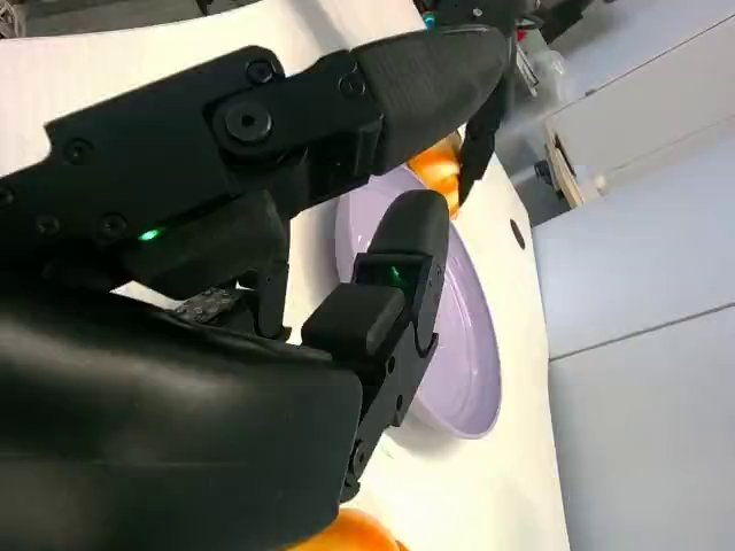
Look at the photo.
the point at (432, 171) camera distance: 42 centimeters
